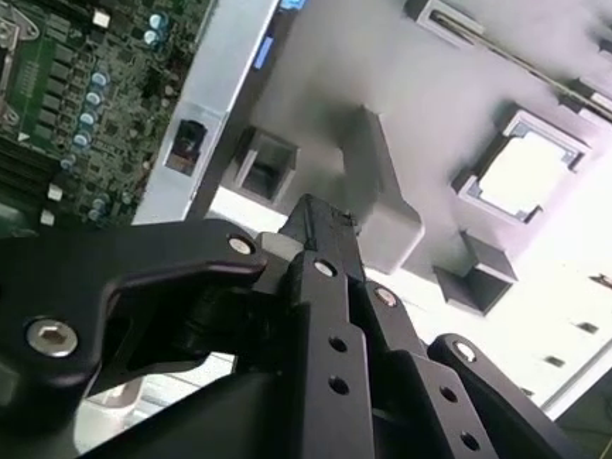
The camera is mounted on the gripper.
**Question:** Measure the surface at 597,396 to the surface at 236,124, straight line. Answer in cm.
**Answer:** Looks like 158.4 cm.

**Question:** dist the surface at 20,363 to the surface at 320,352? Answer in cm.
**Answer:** Around 4.3 cm, point to point.

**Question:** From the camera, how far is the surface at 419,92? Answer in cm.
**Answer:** 34.8 cm.

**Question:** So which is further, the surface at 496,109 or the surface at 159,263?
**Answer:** My answer is the surface at 496,109.

